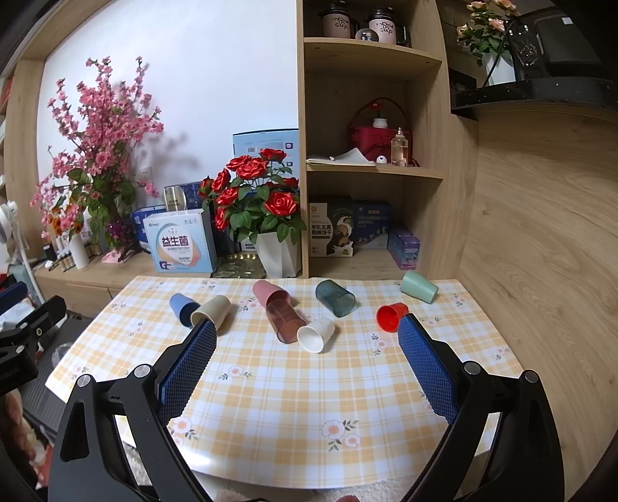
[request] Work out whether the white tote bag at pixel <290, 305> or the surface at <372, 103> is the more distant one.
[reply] Not in the image.
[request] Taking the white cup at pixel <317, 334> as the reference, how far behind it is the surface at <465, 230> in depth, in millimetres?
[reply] Approximately 176 mm.
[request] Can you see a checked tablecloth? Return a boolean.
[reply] True
